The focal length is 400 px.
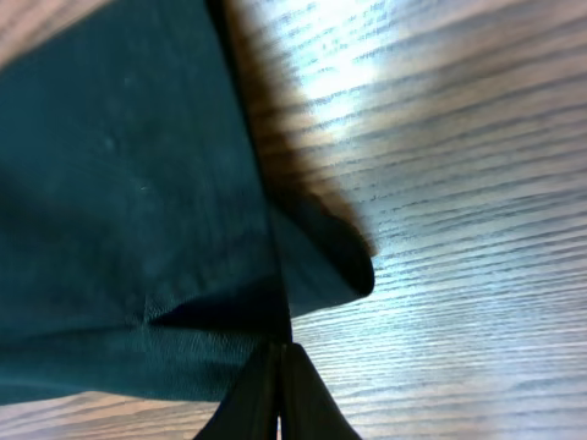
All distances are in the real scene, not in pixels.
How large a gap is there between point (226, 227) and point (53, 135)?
0.312 ft

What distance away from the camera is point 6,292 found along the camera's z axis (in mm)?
235

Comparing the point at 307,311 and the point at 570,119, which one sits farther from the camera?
the point at 307,311

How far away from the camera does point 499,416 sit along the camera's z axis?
20.3 cm

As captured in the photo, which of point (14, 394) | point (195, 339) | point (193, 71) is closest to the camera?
point (193, 71)

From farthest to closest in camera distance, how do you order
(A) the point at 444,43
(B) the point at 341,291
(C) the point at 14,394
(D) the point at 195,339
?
1. (C) the point at 14,394
2. (D) the point at 195,339
3. (B) the point at 341,291
4. (A) the point at 444,43

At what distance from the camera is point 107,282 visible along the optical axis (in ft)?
0.71

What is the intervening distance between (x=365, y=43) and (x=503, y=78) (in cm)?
4.8

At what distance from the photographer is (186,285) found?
203 mm

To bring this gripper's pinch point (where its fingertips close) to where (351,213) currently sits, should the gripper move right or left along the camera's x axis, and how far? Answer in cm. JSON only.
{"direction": "right", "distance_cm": 2.9}

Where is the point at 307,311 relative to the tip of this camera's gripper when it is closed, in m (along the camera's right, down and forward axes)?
(0.011, 0.011, 0.102)

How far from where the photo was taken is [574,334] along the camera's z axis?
0.17 metres

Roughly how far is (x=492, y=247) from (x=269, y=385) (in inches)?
4.95

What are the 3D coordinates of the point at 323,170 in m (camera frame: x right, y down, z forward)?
(0.012, -0.021, 0.165)

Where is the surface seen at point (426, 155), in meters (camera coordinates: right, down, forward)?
(0.050, -0.024, 0.152)

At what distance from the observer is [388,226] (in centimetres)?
17.0

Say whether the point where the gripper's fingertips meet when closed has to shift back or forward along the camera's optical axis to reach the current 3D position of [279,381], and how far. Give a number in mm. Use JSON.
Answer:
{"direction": "back", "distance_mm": 17}

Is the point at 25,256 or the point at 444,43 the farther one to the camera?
the point at 25,256

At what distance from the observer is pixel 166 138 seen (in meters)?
0.17

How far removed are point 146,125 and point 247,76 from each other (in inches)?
2.08

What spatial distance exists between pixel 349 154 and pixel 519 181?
6.3 centimetres

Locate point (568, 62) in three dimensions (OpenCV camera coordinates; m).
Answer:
(0.087, -0.050, 0.128)

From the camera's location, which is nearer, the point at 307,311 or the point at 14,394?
the point at 307,311

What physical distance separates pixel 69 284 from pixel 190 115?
0.13 m

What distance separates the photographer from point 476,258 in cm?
16.7

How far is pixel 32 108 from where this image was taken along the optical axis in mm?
180

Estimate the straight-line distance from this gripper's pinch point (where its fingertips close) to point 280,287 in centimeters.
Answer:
9.5
